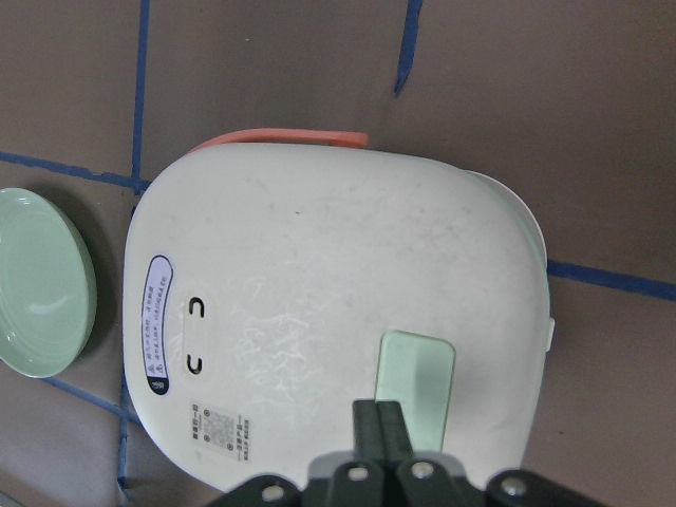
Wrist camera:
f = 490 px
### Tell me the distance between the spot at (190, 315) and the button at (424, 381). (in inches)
3.9

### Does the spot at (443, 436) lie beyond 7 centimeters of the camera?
yes

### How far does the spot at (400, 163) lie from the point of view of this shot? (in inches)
7.0

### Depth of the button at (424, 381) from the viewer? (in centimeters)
16.9

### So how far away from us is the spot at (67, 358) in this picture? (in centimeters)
50.5

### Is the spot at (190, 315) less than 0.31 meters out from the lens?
yes

